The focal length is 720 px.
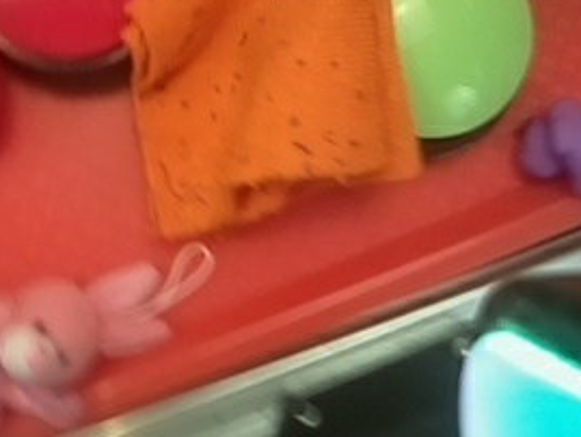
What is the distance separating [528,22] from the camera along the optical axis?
0.237 metres

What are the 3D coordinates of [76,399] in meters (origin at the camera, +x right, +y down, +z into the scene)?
(-0.071, 0.061, 0.240)

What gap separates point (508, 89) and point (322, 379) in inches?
4.60

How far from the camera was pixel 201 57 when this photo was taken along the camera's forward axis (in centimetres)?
23.9

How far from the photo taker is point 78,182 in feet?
0.821

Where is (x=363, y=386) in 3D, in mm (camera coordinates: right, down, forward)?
(25, 58, 256)

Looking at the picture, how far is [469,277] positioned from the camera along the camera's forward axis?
0.862 feet

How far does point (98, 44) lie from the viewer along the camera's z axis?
219 mm

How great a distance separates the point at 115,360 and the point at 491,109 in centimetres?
15.3

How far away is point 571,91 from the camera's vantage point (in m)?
0.273

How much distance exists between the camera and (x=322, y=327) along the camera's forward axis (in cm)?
25.6

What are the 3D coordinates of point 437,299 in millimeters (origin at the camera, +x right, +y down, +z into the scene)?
(52, 29, 262)

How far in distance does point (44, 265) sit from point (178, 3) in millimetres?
106

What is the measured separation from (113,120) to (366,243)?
0.334 ft

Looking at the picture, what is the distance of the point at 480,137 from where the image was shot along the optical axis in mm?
269

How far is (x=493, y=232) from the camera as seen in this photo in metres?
0.262

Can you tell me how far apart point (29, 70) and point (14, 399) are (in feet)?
0.371

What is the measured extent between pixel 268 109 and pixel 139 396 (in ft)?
0.366
